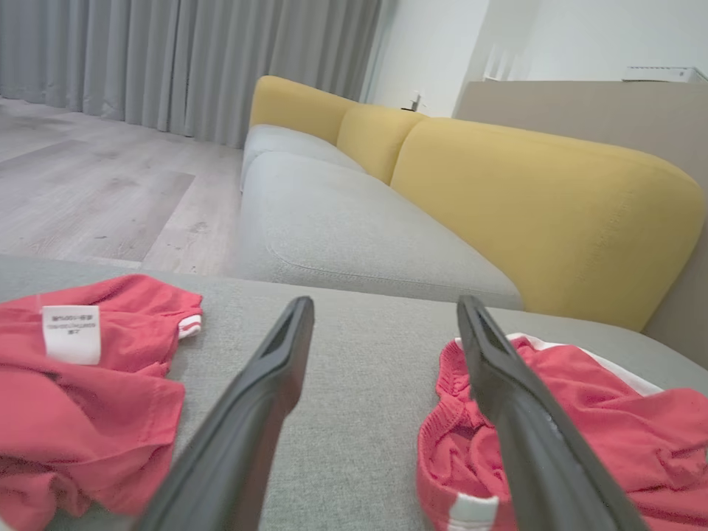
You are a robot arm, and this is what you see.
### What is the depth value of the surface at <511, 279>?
Approximately 83.4 centimeters.

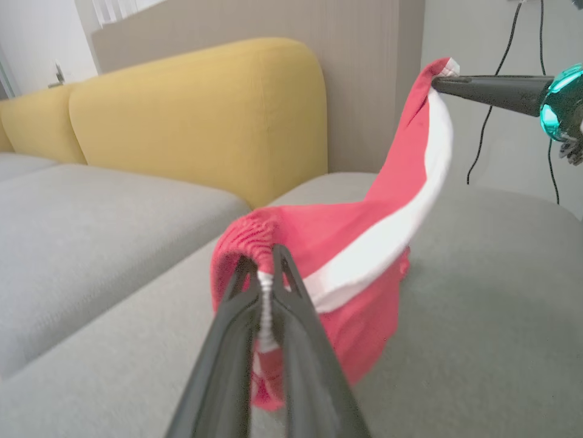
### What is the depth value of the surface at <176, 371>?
Approximately 25.7 centimeters.

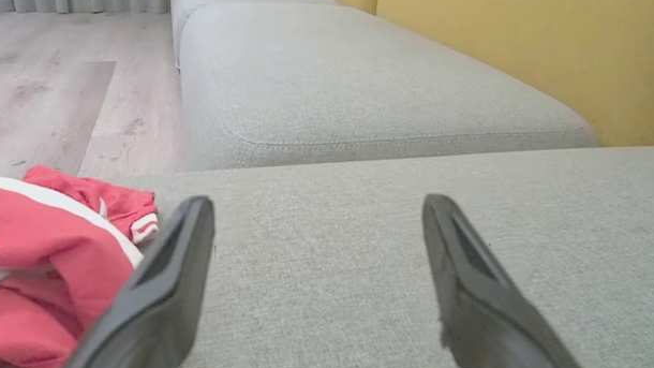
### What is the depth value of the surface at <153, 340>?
Approximately 7.5 centimeters.

